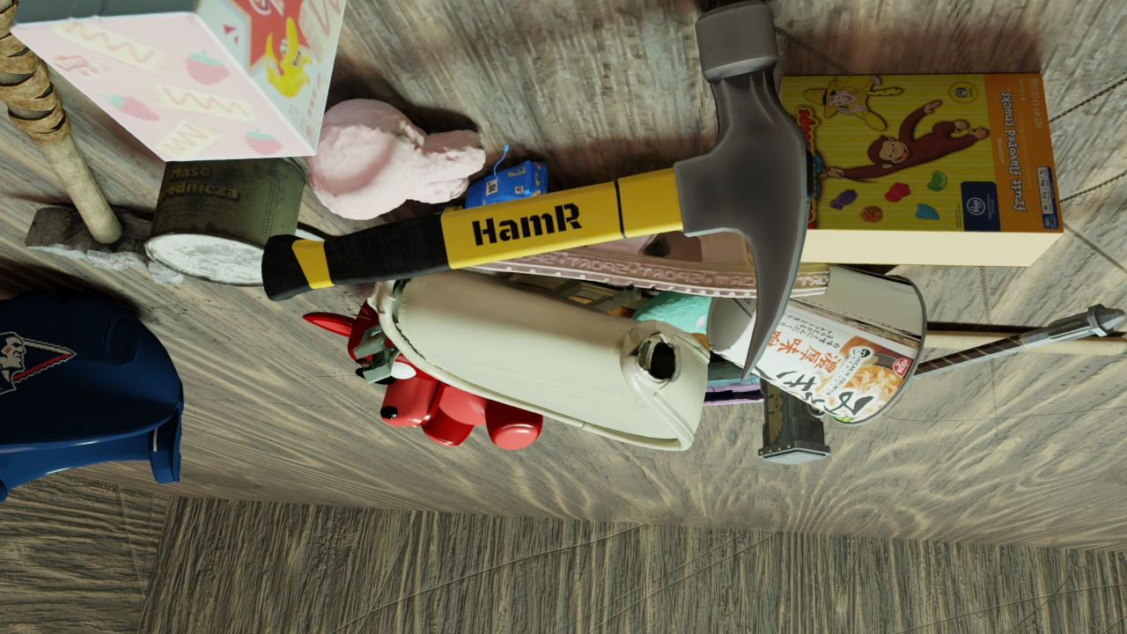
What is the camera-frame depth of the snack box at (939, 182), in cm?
41.6
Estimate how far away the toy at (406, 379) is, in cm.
73.6
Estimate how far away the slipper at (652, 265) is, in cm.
53.3
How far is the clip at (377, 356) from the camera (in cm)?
58.5
